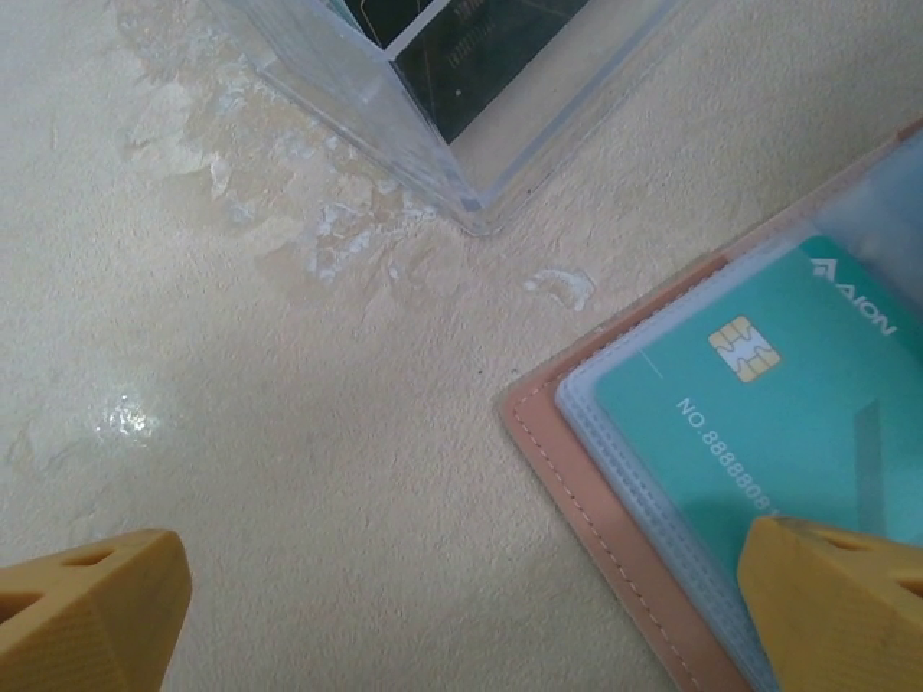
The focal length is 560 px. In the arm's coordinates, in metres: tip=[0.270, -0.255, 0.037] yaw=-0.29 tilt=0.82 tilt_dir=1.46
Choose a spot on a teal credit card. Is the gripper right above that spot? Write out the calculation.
Teal credit card: pixel (776, 404)
Spot straight below the gripper: (481, 547)
Offset right in the image ~ 0.056 m
Offset up in the image ~ 0.024 m
Image right, in the arm's axes = (cos(yaw), sin(yaw)) = (cos(-0.29), sin(-0.29)) = (0.958, -0.286)
Image up, in the arm's axes = (-sin(yaw), cos(yaw)) = (0.286, 0.958)
Move = offset right * image right + offset up * image up = 0.056 * (0.958, -0.286) + 0.024 * (0.286, 0.958) = (0.061, 0.007) m
New position = tip + move = (0.270, -0.255) + (0.061, 0.007) = (0.331, -0.248) m
Length of the move = sqrt(0.061**2 + 0.007**2) = 0.061 m
Lined up (within 0.02 m)? 0.061 >= 0.02, so no
